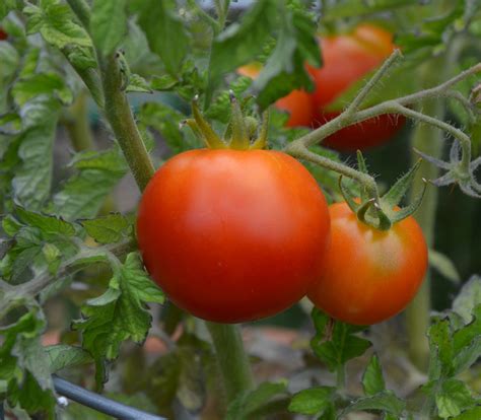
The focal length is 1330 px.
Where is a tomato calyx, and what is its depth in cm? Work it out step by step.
Position in the image: (233, 131)
Endpoints: (183, 122), (267, 134)
Size in the image = √((267 - 183)² + (134 - 122)²) = 85 px
Actual size ≈ 3.2 cm
Distance from the camera = focal length × actual size / size in the image = 1330 × 3.2 / 85 = 50.1 cm
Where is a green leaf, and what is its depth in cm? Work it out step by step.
Position in the image: (118, 312)
Endpoints: (97, 381), (141, 263)
Size in the image = √((141 - 97)² + (381 - 263)²) = 126 px
Actual size ≈ 4.7 cm
Distance from the camera = focal length × actual size / size in the image = 1330 × 4.7 / 126 = 49.6 cm
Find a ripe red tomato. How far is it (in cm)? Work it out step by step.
Position in the image: (232, 232)
Endpoints: (137, 226), (328, 236)
Size in the image = √((328 - 137)² + (236 - 226)²) = 191 px
Actual size ≈ 7.0 cm
Distance from the camera = focal length × actual size / size in the image = 1330 × 7.0 / 191 = 48.7 cm
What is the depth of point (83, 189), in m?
0.640
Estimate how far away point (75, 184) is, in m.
0.638
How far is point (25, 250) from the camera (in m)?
0.503
